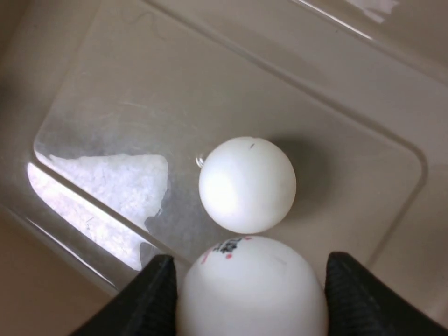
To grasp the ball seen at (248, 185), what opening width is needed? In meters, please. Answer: ~0.04 m
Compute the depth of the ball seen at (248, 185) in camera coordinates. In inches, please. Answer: ~6 in
